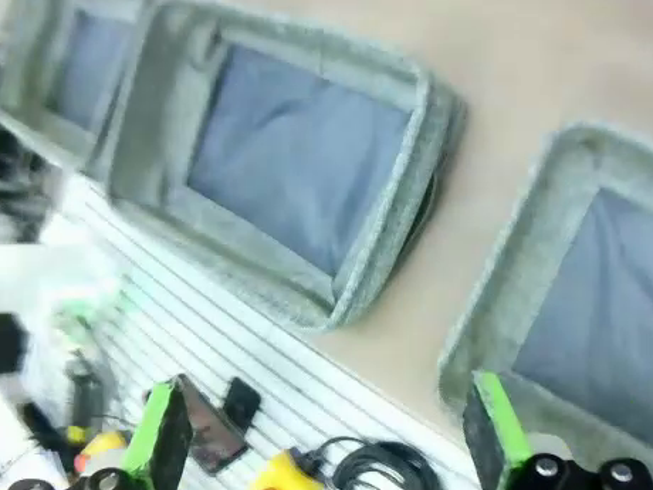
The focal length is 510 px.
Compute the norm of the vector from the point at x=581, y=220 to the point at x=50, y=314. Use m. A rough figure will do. My estimate is 0.77 m.
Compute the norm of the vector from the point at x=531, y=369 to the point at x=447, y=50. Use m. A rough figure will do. My estimate is 0.28 m.
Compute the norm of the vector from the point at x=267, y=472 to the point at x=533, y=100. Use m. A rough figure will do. My estimate is 0.52 m.
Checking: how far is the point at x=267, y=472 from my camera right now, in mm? 599 mm, roughly.
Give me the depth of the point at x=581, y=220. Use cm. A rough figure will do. Roughly 36 cm.
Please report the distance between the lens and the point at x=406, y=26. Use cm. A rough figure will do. It's about 44 cm away.
